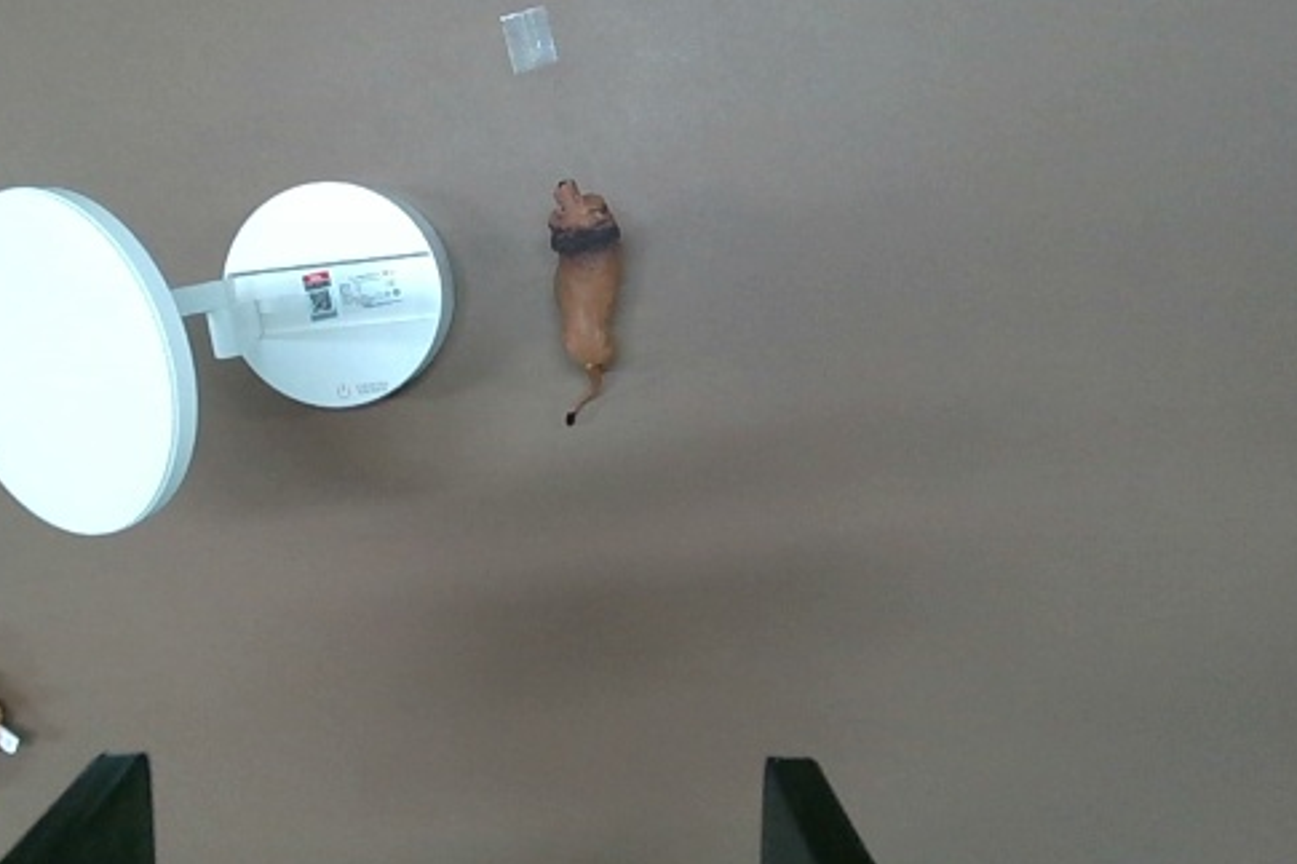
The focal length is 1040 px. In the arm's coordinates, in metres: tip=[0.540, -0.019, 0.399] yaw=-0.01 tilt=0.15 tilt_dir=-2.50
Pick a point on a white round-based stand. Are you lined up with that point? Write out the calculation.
White round-based stand: pixel (57, 311)
Spot straight below the gripper: (593, 377)
Offset right in the image ≈ -0.162 m
Offset up in the image ≈ 0.058 m
Image right, in the arm's axes = (cos(yaw), sin(yaw)) = (cos(-0.01), sin(-0.01)) = (1.000, -0.010)
Image up, in the arm's axes = (-sin(yaw), cos(yaw)) = (0.010, 1.000)
Move = offset right * image right + offset up * image up = -0.162 * (1.000, -0.010) + 0.058 * (0.010, 1.000) = (-0.161, 0.060) m
Target = tip + move = (0.540, -0.019) + (-0.161, 0.060) = (0.379, 0.041) m
Length of the move = sqrt((-0.161)^2 + 0.060^2) = 0.172 m
Lined up (within 0.02 m)? 0.172 >= 0.02, so no
